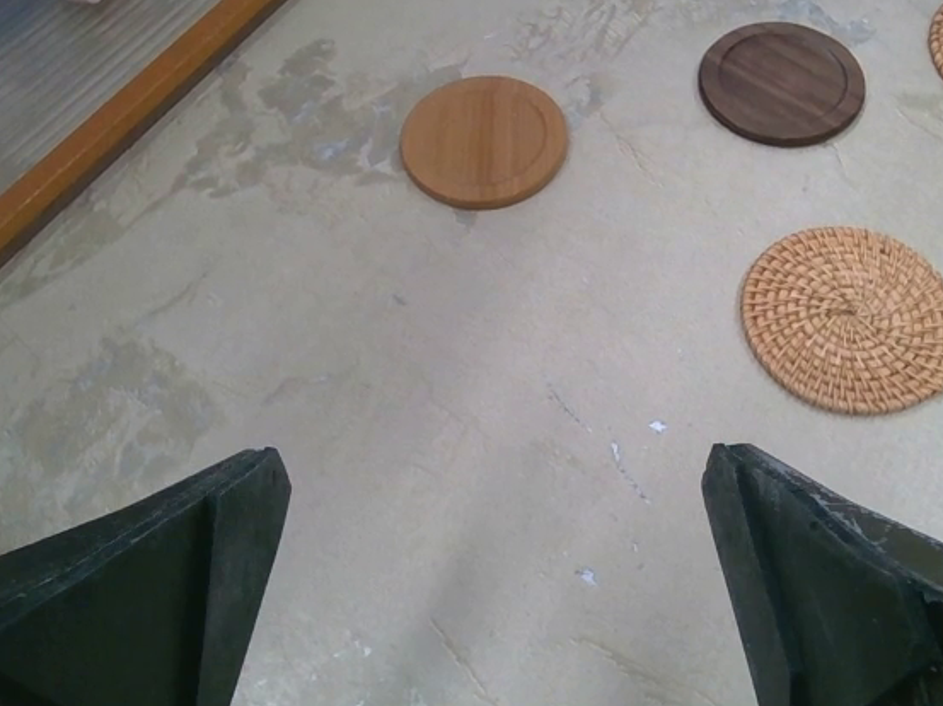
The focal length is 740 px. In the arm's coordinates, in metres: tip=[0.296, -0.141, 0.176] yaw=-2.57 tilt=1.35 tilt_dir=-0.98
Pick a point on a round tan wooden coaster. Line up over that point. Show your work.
Round tan wooden coaster: at (481, 137)
Going straight down, the gripper lands at: (548, 605)
Gap right in the image: about -0.032 m
Gap up in the image: about 0.238 m
Image right, in the arm's axes = (cos(yaw), sin(yaw)) = (cos(-2.57), sin(-2.57)) = (-0.841, -0.541)
Image up, in the arm's axes = (-sin(yaw), cos(yaw)) = (0.541, -0.841)
Move = gap right * image right + gap up * image up = -0.032 * (-0.841, -0.541) + 0.238 * (0.541, -0.841) = (0.156, -0.183) m
New position = tip + move = (0.296, -0.141) + (0.156, -0.183) = (0.452, -0.324) m
Length of the move = sqrt(0.156^2 + (-0.183)^2) = 0.240 m
Lined up before the move (within 0.02 m)? 0.240 >= 0.02, so no
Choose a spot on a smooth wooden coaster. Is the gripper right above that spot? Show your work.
Smooth wooden coaster: at (783, 82)
Going straight down, the gripper lands at: (548, 605)
Gap right in the image: about 0.133 m
Gap up in the image: about 0.270 m
Image right, in the arm's axes = (cos(yaw), sin(yaw)) = (cos(-2.57), sin(-2.57)) = (-0.841, -0.541)
Image up, in the arm's axes = (-sin(yaw), cos(yaw)) = (0.541, -0.841)
Move = gap right * image right + gap up * image up = 0.133 * (-0.841, -0.541) + 0.270 * (0.541, -0.841) = (0.034, -0.299) m
New position = tip + move = (0.296, -0.141) + (0.034, -0.299) = (0.330, -0.440) m
Length of the move = sqrt(0.034^2 + (-0.299)^2) = 0.301 m
Lined up (within 0.02 m)? 0.301 >= 0.02, so no
